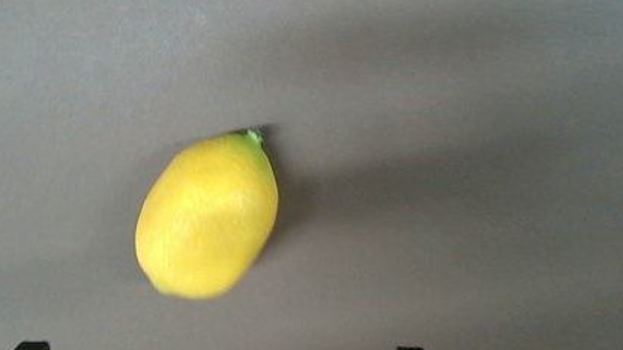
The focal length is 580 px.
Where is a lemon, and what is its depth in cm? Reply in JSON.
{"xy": [207, 217], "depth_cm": 27.2}
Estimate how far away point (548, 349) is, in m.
0.33
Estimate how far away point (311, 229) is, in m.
0.33
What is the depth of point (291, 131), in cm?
31.7
